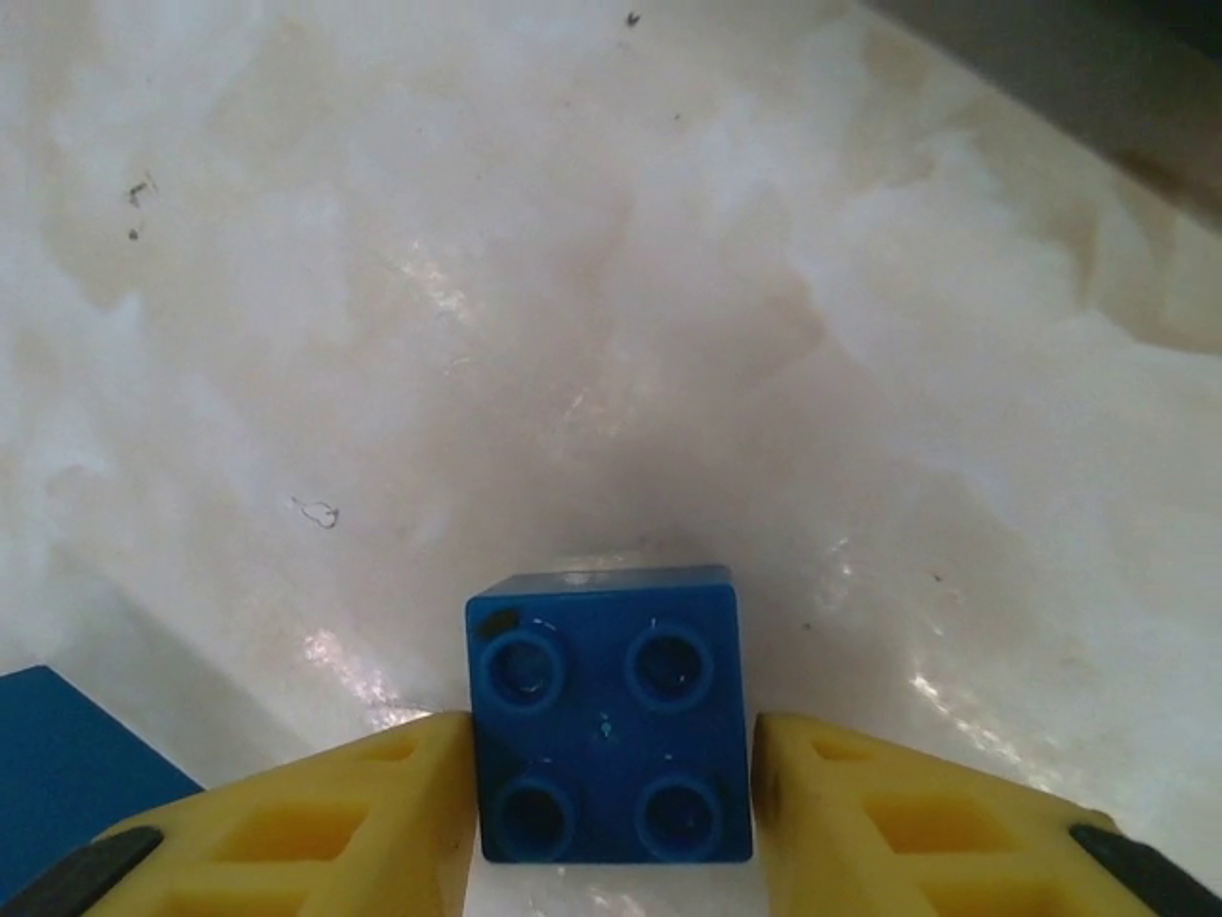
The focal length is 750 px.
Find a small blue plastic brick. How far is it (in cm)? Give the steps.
Position in the image: (604, 673)
Opposite edges: (475, 726), (742, 712)
Apparent size = √((742 - 475)² + (726 - 712)²) = 267 px
True size ≈ 3.0 cm
Depth = focal length × true size / apparent size = 750 × 3.0 / 267 = 8.4 cm
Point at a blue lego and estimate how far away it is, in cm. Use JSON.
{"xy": [79, 772], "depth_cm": 10.3}
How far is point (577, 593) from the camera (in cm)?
8.5
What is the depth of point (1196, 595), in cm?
9.5
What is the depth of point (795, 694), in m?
0.10
